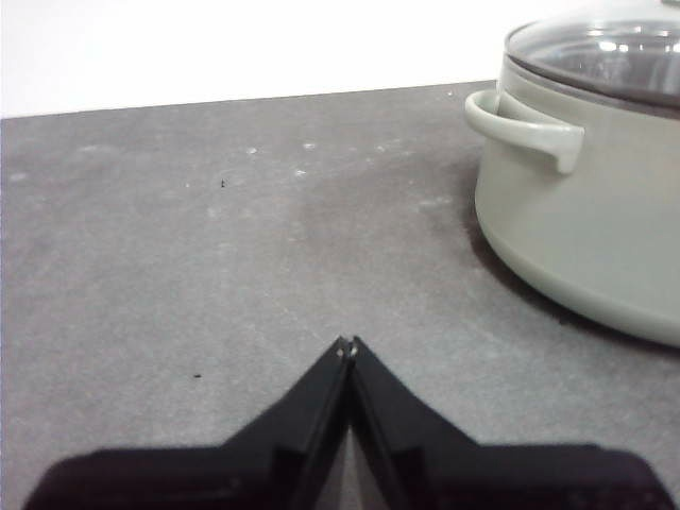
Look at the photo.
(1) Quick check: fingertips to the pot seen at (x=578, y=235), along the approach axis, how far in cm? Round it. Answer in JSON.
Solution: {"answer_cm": 13}
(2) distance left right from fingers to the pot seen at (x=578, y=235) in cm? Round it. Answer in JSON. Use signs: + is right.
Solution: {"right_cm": 12}
